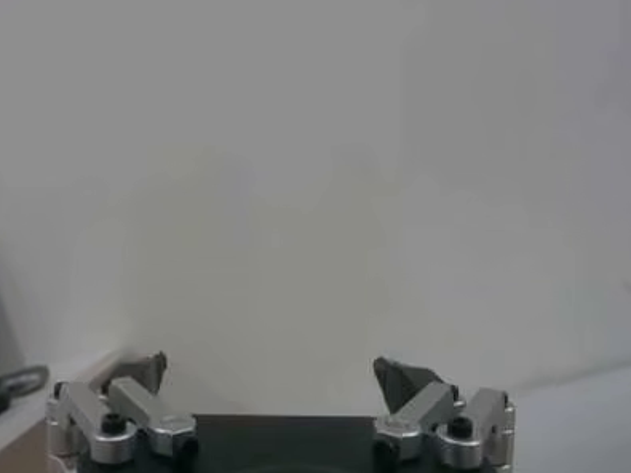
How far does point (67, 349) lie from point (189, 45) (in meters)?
0.472

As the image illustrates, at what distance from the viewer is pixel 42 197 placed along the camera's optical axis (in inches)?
28.77

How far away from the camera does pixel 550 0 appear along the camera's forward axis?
0.632 m

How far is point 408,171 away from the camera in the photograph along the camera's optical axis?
66.2 centimetres

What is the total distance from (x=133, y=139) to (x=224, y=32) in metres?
0.188

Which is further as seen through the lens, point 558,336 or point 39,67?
point 39,67

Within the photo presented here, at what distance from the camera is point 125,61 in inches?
27.49

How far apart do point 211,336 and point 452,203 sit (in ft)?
1.172

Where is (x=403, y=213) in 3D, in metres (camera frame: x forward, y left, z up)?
(0.667, -0.105, 0.028)

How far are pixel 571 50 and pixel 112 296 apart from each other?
0.655m

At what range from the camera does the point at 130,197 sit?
2.336 ft

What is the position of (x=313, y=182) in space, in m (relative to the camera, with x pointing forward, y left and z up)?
(0.677, 0.004, 0.068)

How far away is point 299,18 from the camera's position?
26.14 inches

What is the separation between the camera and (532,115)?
0.642m

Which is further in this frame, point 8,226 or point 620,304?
point 8,226

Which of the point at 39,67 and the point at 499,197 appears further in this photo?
the point at 39,67

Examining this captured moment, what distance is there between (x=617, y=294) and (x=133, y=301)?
0.607 meters

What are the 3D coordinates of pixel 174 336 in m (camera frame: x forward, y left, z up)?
(0.720, 0.198, -0.140)

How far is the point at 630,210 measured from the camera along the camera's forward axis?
2.095 ft

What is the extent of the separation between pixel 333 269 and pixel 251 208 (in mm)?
132

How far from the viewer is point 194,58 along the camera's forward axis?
26.98 inches
